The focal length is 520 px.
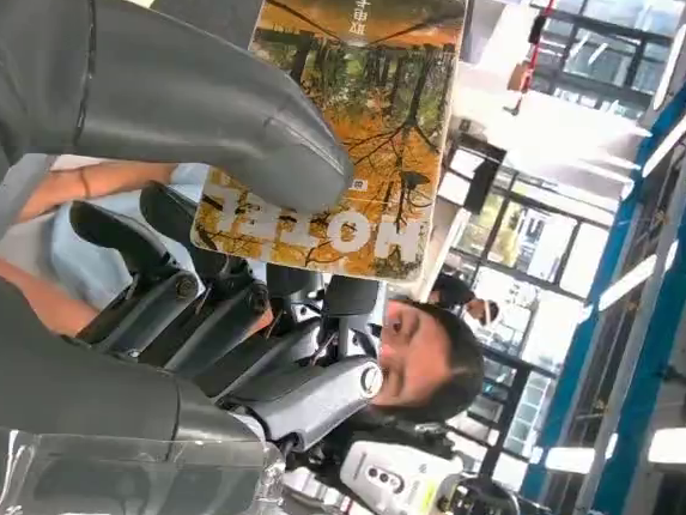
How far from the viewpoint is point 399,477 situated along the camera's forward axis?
1.766 meters

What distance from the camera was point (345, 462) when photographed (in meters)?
1.818

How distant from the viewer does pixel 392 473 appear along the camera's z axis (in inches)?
69.85

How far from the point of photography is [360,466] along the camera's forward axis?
1802 mm

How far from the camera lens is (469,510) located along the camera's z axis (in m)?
1.825

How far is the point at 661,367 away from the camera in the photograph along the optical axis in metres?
3.849
